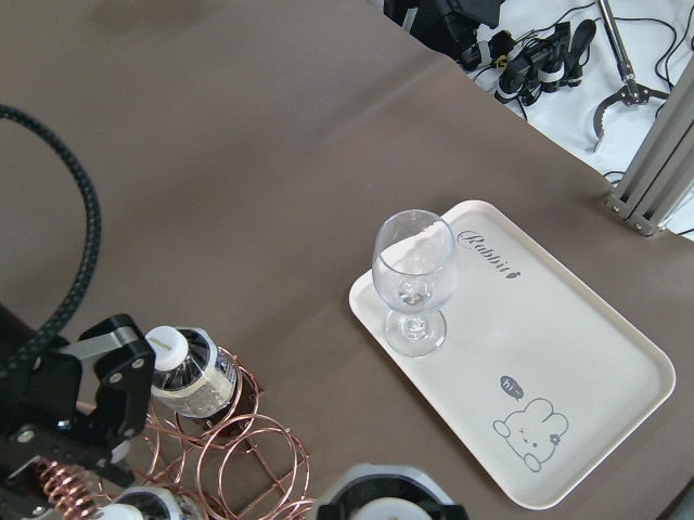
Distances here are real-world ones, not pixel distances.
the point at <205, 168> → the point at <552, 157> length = 0.480 metres.
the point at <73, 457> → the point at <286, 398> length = 0.349 metres.
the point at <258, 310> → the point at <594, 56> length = 0.725 metres.
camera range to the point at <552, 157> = 0.659 metres.
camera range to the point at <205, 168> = 0.727 metres.
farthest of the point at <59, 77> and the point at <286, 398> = The point at <59, 77>.
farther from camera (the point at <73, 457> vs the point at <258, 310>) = The point at <258, 310>.
